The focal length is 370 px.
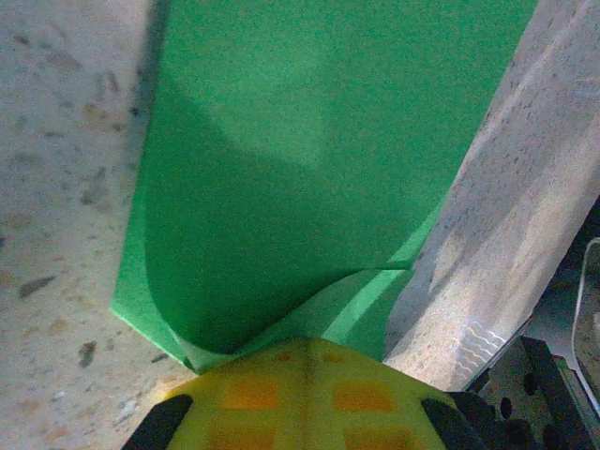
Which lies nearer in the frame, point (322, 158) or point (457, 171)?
point (322, 158)

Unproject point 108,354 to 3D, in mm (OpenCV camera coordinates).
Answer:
(-29, 20, 54)

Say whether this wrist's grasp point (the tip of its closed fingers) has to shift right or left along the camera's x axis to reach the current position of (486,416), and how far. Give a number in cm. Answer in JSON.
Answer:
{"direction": "right", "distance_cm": 5.2}

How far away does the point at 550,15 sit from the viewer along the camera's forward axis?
0.376ft

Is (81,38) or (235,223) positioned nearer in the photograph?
(81,38)

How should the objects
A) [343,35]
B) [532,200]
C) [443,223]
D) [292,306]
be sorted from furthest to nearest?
1. [532,200]
2. [443,223]
3. [292,306]
4. [343,35]

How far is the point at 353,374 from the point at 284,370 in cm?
1.4

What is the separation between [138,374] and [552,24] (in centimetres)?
15.4

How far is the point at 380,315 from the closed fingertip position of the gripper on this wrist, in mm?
38

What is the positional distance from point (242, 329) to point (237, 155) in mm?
37

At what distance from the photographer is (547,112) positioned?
158mm

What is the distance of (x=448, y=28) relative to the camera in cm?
7.9

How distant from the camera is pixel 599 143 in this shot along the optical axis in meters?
0.303

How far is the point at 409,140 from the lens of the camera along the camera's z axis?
88mm

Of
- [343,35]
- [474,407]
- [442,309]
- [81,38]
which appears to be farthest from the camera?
[442,309]

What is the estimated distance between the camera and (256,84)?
2.04 inches

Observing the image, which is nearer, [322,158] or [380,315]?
[322,158]

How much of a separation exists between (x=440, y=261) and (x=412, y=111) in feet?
0.257

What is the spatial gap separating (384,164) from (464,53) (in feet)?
0.114

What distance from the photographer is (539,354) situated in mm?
117

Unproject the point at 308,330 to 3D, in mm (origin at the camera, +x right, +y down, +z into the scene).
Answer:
(2, 27, 93)

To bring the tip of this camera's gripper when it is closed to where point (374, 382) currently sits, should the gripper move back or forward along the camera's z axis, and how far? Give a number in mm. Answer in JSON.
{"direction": "back", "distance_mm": 24}

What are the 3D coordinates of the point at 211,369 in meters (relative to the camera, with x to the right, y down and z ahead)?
(-0.018, 0.029, 0.072)

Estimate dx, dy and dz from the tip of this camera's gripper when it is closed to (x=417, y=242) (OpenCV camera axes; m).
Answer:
(0.036, -0.029, 0.023)

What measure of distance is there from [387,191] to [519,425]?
0.078 meters

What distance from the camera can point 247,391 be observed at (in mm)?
66

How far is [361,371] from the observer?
7.2 cm
